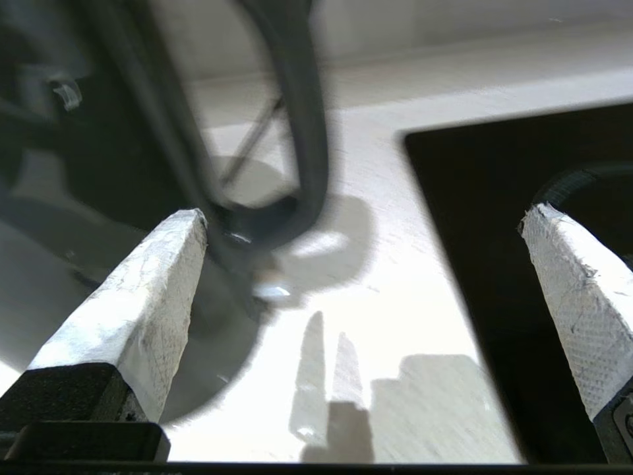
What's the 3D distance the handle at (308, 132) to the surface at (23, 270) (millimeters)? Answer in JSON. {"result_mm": 110}
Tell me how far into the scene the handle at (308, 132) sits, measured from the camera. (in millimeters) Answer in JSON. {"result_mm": 161}
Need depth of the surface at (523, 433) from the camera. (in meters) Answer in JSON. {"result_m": 0.227}
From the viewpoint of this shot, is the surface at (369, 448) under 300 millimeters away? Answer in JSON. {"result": true}
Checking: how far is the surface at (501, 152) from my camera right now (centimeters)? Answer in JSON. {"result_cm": 36.8}
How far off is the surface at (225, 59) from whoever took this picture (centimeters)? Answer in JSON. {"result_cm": 38.6}
